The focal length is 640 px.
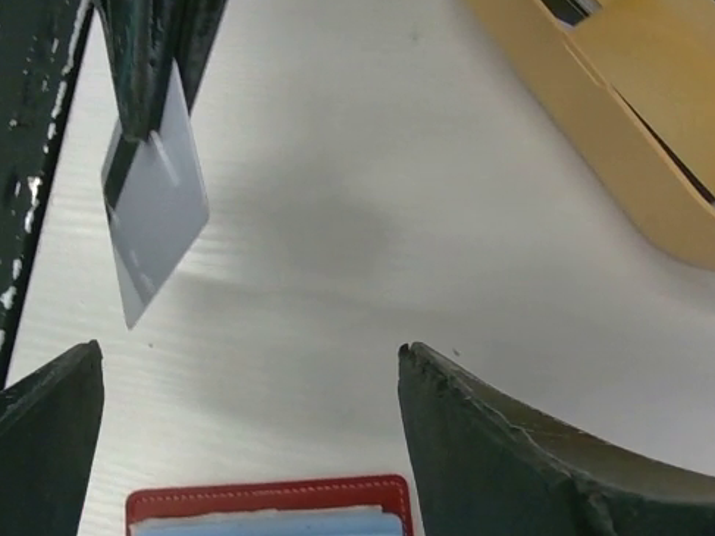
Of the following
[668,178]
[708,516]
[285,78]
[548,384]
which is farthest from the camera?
[285,78]

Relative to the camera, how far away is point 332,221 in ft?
0.840

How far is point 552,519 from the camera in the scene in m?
0.075

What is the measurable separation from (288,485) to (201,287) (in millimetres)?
82

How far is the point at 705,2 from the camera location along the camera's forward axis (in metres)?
0.274

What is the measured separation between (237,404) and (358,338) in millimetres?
53

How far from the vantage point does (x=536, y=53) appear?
25.0cm

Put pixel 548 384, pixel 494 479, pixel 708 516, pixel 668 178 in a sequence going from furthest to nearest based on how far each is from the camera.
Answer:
pixel 548 384 > pixel 668 178 > pixel 494 479 > pixel 708 516

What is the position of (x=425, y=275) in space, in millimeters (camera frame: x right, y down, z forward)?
(25, 3, 253)

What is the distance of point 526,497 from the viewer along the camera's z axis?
0.267 ft

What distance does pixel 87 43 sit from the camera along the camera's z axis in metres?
0.268

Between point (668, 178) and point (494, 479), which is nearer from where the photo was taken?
point (494, 479)

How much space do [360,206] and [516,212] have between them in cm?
6.1

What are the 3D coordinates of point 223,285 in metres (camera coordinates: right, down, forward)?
(-0.053, 0.007, 0.247)

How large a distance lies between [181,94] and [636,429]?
202mm

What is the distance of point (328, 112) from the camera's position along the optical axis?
0.267 metres

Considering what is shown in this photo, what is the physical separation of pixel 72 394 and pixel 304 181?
0.161 m

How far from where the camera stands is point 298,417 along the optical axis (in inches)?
9.33

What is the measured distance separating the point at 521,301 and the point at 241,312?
10.7cm

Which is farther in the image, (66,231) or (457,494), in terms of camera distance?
(66,231)

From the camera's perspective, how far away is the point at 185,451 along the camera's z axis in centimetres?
23.1

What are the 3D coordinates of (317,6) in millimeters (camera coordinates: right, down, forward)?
(-18, -114, 279)

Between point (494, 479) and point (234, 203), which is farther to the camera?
point (234, 203)
